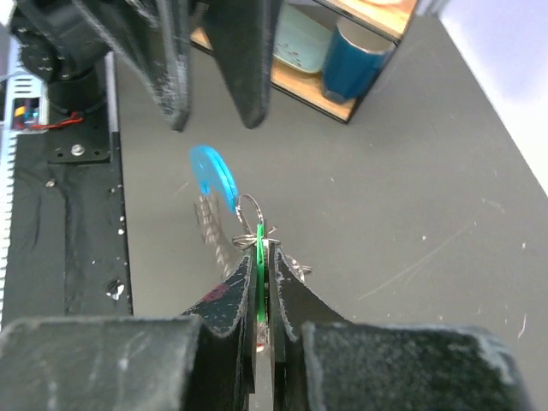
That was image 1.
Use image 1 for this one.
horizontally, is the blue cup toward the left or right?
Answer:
right
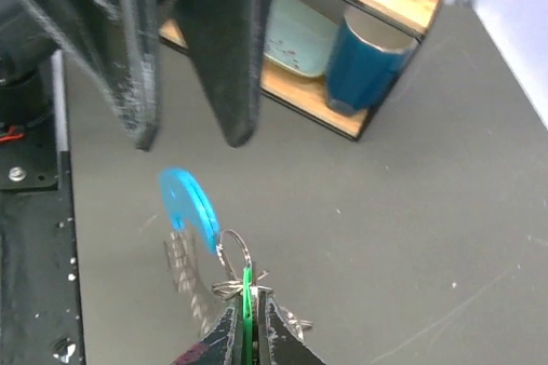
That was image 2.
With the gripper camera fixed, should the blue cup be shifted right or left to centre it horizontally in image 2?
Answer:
left
